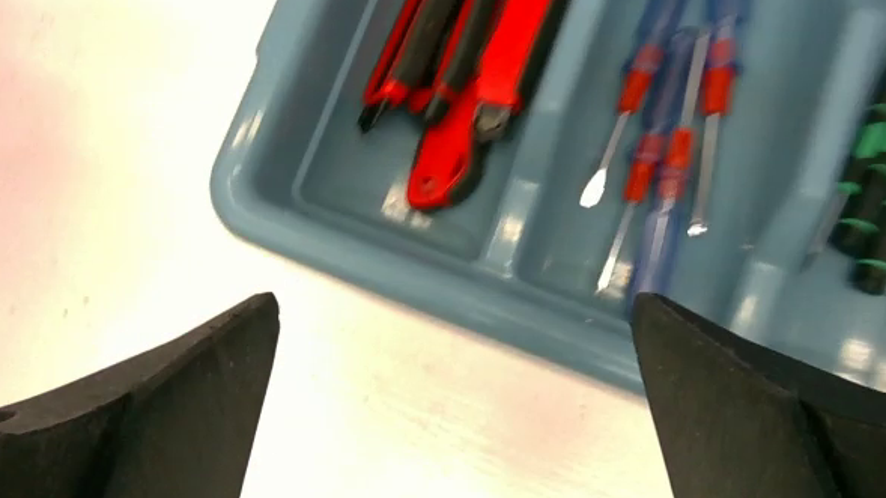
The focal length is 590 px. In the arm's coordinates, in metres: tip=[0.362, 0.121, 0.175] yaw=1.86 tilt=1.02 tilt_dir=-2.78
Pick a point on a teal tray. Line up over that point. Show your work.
Teal tray: at (273, 190)
Going straight down, the gripper lands at: (484, 312)
Error right in the picture ≈ -0.103 m
Error up in the picture ≈ 0.059 m
Picture right, in the arm's axes = (cos(yaw), sin(yaw)) = (cos(1.86), sin(1.86)) = (-0.285, 0.958)
Picture up, in the arm's axes = (-sin(yaw), cos(yaw)) = (-0.958, -0.285)
Move = error right × picture right + error up × picture up = -0.103 × (-0.285, 0.958) + 0.059 × (-0.958, -0.285) = (-0.027, -0.115) m
Target = tip + move = (0.362, 0.121) + (-0.027, -0.115) = (0.335, 0.006) m
Length of the move = √((-0.027)² + (-0.115)²) = 0.118 m
Lined up before moving (within 0.02 m)? 0.118 ≥ 0.02, so no
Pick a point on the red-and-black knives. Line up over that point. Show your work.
Red-and-black knives: at (476, 47)
Going straight down, the gripper lands at: (484, 312)
Error right in the picture ≈ -0.007 m
Error up in the picture ≈ 0.143 m
Picture right, in the arm's axes = (cos(yaw), sin(yaw)) = (cos(1.86), sin(1.86)) = (-0.285, 0.958)
Picture up, in the arm's axes = (-sin(yaw), cos(yaw)) = (-0.958, -0.285)
Move = error right × picture right + error up × picture up = -0.007 × (-0.285, 0.958) + 0.143 × (-0.958, -0.285) = (-0.135, -0.047) m
Target = tip + move = (0.362, 0.121) + (-0.135, -0.047) = (0.227, 0.074) m
Length of the move = √((-0.135)² + (-0.047)²) = 0.143 m
Lined up before moving (within 0.02 m)? 0.143 ≥ 0.02, so no
